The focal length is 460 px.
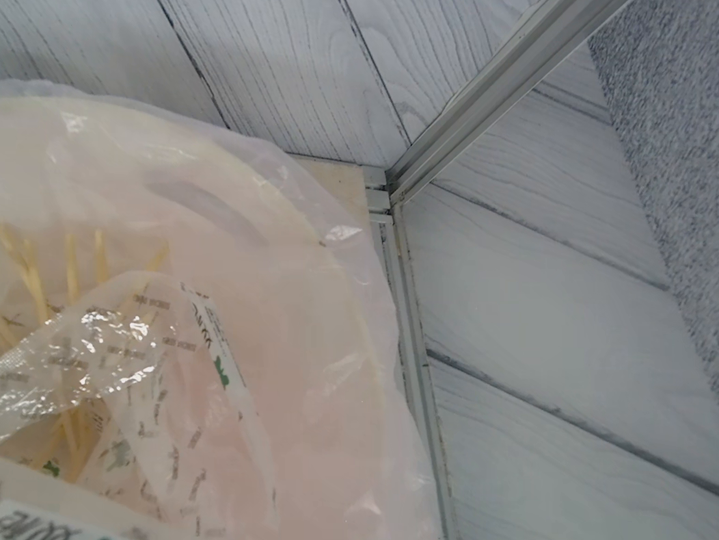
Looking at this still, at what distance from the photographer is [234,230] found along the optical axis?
16.6cm

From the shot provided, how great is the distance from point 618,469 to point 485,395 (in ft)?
0.39

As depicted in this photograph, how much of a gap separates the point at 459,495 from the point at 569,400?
0.466 feet

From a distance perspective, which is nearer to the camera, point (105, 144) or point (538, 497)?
point (105, 144)

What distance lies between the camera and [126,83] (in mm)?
357

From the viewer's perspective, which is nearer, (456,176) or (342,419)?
(342,419)

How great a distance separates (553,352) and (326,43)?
29.8cm

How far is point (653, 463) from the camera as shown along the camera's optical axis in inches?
13.98

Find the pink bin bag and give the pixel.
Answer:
[297,436]

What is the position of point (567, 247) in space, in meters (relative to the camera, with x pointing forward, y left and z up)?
(0.418, -0.163, 0.015)

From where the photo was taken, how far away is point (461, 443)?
0.47 m

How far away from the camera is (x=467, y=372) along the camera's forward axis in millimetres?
481

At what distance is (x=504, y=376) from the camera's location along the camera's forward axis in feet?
1.49

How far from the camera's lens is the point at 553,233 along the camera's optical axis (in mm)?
428

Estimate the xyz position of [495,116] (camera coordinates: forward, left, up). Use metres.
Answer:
(0.446, -0.114, 0.124)

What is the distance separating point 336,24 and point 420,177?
0.20 metres

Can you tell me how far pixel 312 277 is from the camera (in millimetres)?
170

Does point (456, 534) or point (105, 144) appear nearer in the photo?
point (105, 144)
